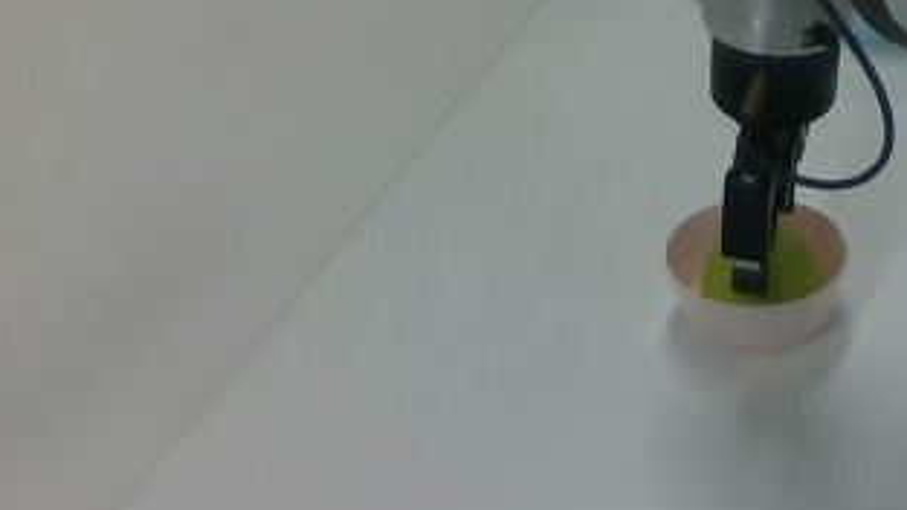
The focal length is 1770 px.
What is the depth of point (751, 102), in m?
0.995
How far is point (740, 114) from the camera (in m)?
1.003
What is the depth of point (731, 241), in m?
1.027
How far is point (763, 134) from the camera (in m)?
1.005
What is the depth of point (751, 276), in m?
1.052
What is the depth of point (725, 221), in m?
1.009
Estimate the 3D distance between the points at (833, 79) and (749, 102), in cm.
5.1
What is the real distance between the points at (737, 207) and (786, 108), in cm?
6.2
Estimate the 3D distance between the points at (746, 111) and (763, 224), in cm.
6.5
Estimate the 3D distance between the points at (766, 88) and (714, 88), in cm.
3.9
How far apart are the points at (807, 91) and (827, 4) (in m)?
0.060
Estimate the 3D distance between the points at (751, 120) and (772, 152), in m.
0.024
